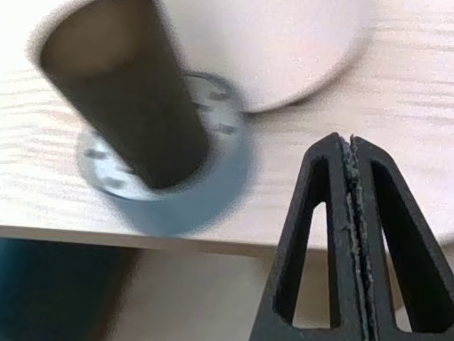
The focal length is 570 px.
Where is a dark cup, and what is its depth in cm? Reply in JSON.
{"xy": [106, 57], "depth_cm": 32.4}
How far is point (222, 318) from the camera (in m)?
1.186
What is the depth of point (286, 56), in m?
0.428
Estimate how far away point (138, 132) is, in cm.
34.2
